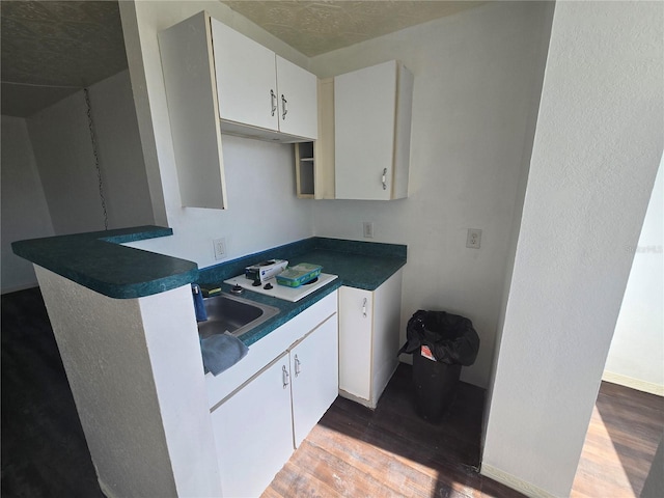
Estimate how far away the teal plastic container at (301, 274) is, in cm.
146.0
